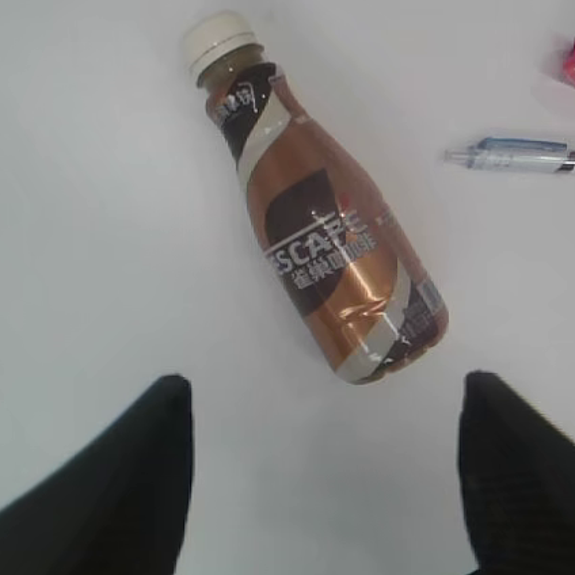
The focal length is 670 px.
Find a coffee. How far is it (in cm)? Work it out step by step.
Position in the image: (320, 255)
Endpoints: (205, 20), (405, 365)
Apparent size = √((405 - 205)² + (365 - 20)²) = 399 px
Real size ≈ 16.3 cm
Depth = focal length · real size / apparent size = 670 · 16.3 / 399 = 27.4 cm
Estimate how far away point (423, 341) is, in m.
0.27
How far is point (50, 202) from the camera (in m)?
0.31
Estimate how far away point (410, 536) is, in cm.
32.9
